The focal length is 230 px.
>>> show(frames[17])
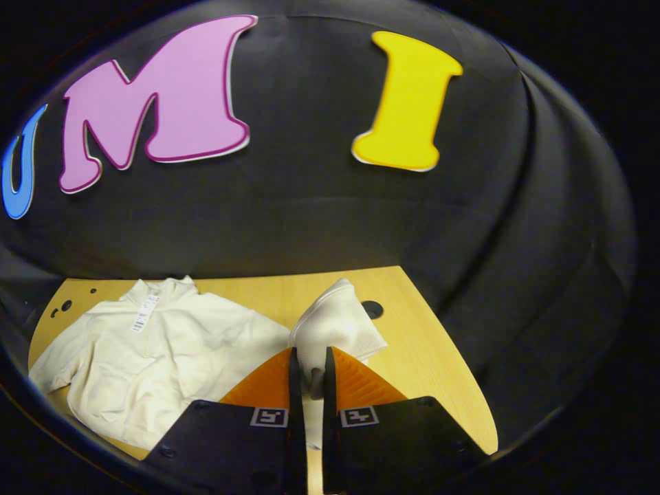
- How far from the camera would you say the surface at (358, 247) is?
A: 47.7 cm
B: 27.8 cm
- A
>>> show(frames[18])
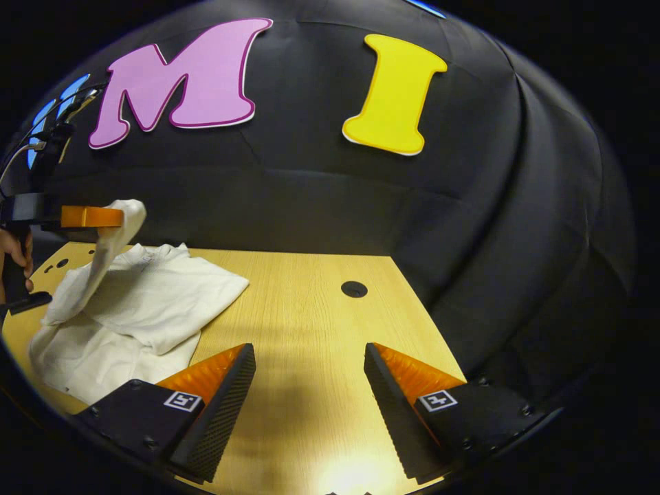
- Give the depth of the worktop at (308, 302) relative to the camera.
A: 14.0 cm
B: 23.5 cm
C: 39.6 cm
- C
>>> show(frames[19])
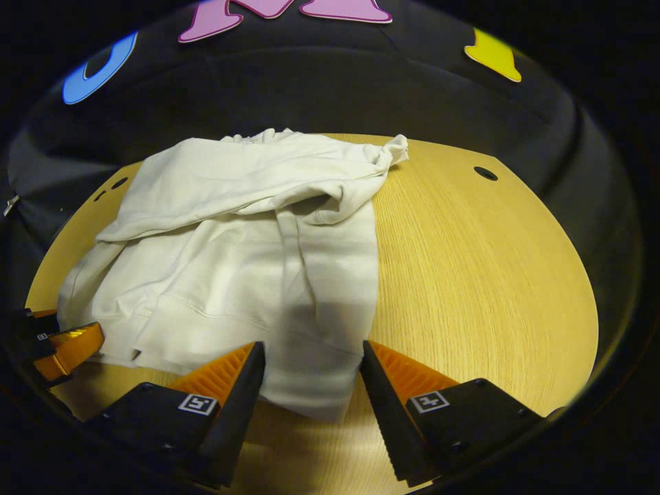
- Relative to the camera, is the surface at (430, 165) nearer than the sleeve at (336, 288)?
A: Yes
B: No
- B
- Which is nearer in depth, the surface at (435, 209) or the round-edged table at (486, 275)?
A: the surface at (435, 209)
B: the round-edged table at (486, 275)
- B
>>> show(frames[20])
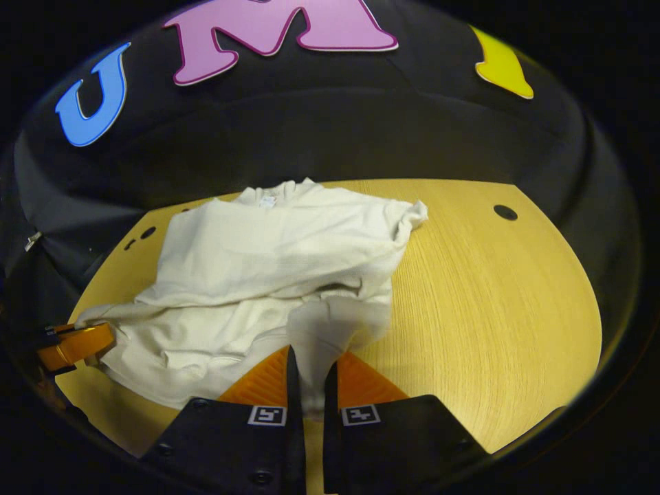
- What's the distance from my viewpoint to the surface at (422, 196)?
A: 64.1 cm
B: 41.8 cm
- B
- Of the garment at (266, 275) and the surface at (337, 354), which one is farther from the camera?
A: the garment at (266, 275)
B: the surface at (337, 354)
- A
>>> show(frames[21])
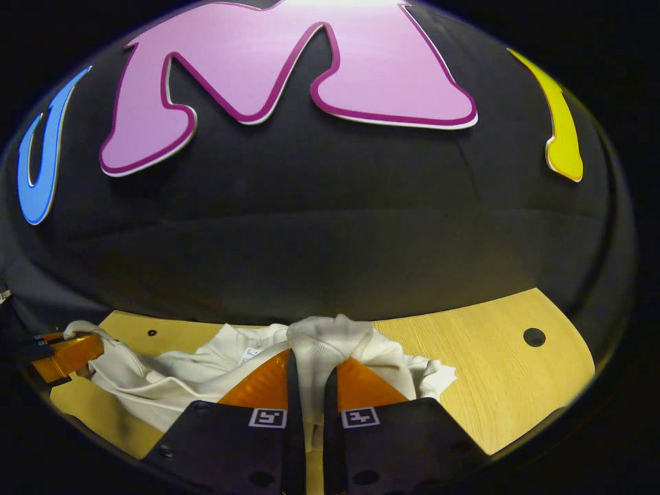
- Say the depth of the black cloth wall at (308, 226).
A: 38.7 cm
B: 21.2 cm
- B
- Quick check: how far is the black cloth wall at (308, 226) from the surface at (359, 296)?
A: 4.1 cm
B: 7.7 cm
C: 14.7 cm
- C
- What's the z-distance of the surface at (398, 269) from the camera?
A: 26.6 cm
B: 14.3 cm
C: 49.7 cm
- A
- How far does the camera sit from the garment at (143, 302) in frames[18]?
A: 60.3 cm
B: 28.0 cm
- B
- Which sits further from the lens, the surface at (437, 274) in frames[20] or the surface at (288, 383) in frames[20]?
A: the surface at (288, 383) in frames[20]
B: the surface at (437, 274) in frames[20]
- B
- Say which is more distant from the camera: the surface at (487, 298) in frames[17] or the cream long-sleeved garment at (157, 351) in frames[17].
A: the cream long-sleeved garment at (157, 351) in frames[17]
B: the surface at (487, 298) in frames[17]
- B
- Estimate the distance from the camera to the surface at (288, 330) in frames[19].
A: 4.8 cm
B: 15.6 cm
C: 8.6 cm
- B
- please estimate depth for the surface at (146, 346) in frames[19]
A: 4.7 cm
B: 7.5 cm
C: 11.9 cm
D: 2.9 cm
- C
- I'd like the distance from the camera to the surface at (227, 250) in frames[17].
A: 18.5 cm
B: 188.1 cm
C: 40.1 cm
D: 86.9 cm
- C
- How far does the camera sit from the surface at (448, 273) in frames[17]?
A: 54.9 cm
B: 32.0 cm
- A
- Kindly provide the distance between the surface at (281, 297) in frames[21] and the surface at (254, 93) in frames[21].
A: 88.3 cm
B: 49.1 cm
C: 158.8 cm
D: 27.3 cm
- D
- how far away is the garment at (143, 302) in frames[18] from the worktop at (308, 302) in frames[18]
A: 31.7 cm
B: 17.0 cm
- A
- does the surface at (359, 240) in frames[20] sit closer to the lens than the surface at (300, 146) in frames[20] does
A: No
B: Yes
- B
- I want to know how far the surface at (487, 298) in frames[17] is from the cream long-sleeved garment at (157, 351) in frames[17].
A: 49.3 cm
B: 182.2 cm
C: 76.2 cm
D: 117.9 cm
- C
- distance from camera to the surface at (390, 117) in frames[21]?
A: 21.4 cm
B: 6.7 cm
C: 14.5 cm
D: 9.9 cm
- C
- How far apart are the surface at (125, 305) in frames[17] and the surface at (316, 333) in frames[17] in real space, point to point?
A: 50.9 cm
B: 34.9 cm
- A
